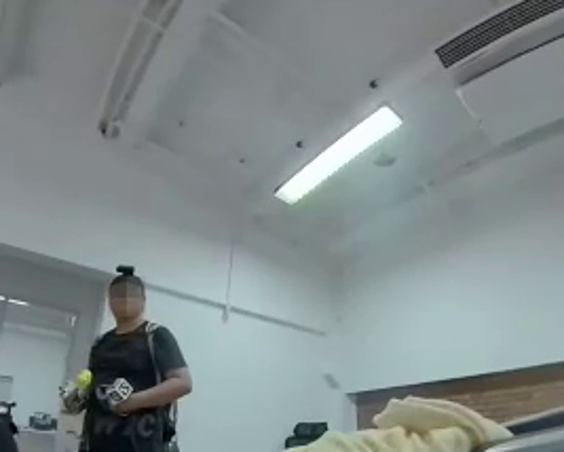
how far behind pixel (438, 74), depth-wise, is pixel (180, 328)? Tell me briefly.
Answer:
Something like 0.56 meters.
Depth to the person located at (127, 419), please. Tell me briefly.
Answer:
Its depth is about 1.36 meters.
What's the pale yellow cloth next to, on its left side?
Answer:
a dark, bulky item by the wall
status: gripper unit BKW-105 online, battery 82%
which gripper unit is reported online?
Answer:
BKW-105
Report the depth value at pixel (250, 167). Tell me briefly.
Answer:
I'd estimate 3.54 meters.
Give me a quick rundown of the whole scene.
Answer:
An indoor room with white walls and a white ceiling, seen from a low, tilted angle. Someone in a dark T-shirt stands at lower left with something in each hand and a small dark device on their head. A crumpled pale yellow cloth is at lower right, and a bright light panel is on overhead.
Work out how far pixel (389, 231) is from the camera's viewpoint. Tell me briefly.
Answer:
Looks like 3.72 meters.
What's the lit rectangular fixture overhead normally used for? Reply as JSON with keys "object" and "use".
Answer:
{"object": "ceiling light", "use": "lighting the room"}
